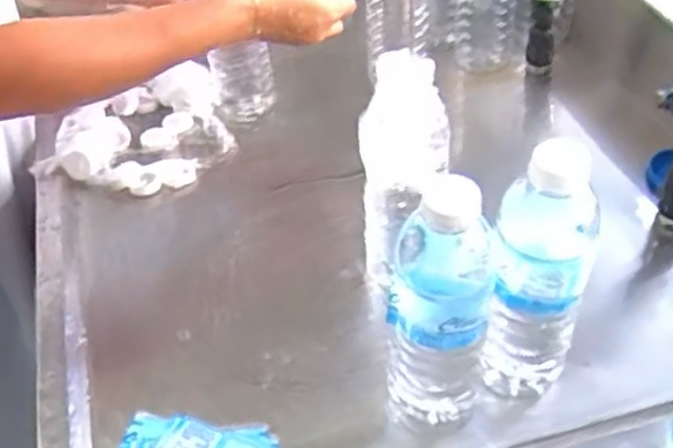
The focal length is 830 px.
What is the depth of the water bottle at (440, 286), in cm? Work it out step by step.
Edges: (451, 173), (430, 427)
Actual size ≈ 16.0 cm
Size in pixels = √((451 - 430)² + (427 - 173)²) = 255 px
Depth = focal length · actual size / size in pixels = 830 · 16.0 / 255 = 52.1 cm
